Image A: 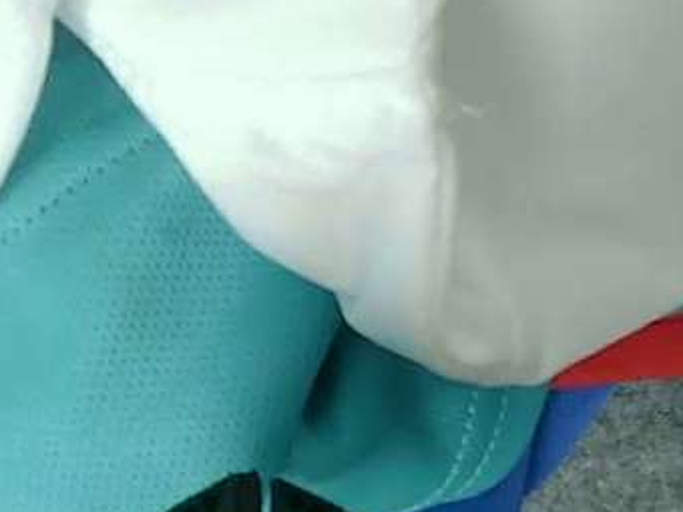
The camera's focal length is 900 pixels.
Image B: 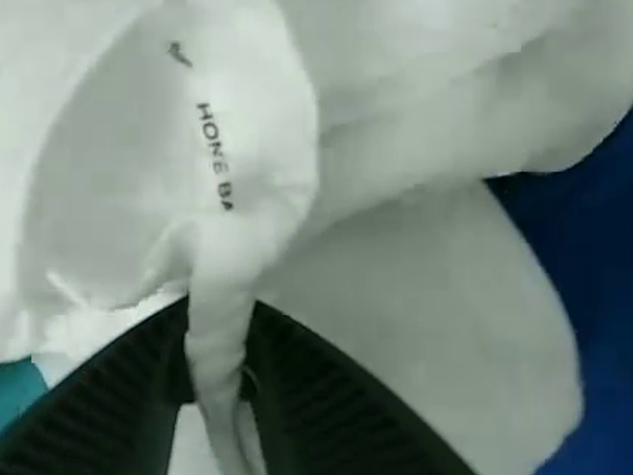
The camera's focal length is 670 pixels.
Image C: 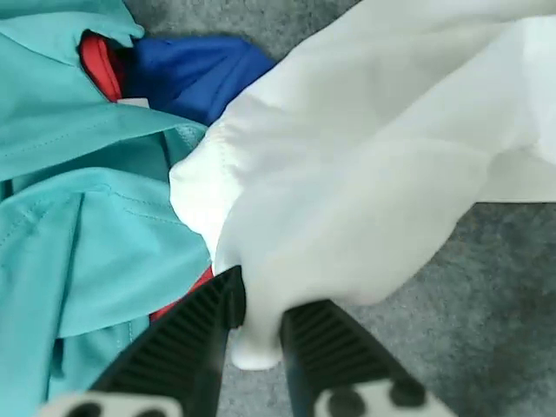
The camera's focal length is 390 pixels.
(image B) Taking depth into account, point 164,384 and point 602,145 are 13.1 centimetres apart.
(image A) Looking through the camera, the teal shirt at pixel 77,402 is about 12.6 centimetres away.
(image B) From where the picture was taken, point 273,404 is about 11.1 centimetres away.
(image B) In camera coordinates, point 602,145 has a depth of 18.3 centimetres.
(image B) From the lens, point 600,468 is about 19.2 centimetres away.
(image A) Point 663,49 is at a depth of 12.4 centimetres.
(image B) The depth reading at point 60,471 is 9.2 centimetres.
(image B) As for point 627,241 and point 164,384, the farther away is point 627,241.
